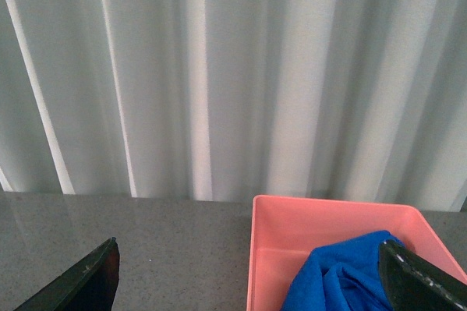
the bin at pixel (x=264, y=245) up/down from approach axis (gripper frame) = 29 cm down
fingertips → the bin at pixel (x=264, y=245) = 44 cm
